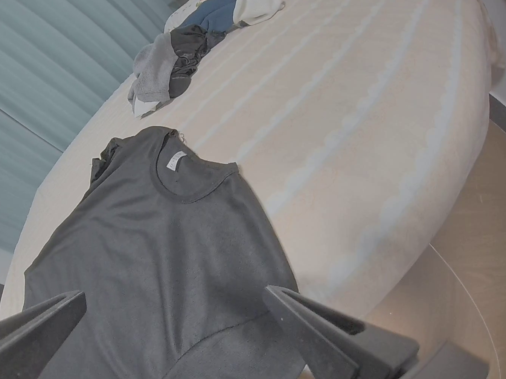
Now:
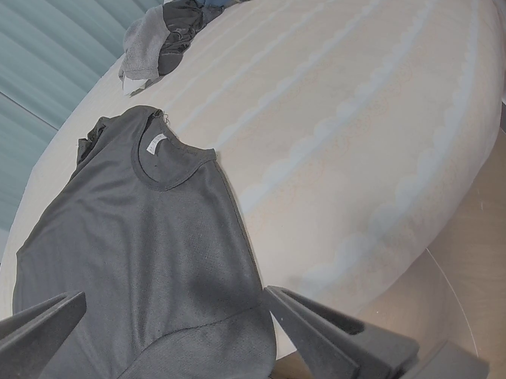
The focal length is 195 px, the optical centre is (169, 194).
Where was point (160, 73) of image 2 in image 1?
[170, 96]
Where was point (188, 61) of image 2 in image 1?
[197, 84]
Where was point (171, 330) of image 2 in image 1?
[210, 332]
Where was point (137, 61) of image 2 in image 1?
[149, 85]
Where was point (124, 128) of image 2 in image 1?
[139, 147]
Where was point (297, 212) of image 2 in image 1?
[318, 212]
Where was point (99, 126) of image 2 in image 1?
[112, 146]
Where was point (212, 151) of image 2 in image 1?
[234, 165]
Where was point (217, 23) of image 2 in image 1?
[222, 48]
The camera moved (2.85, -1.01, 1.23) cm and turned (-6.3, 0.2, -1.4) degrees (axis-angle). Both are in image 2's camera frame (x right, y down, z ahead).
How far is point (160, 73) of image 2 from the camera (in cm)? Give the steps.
In image 1: (170, 96)
Lens distortion: too large to triangulate
Estimated depth ≈ 39.0 cm
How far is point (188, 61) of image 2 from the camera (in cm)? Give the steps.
In image 1: (197, 84)
Lens distortion: too large to triangulate
Estimated depth ≈ 35.0 cm
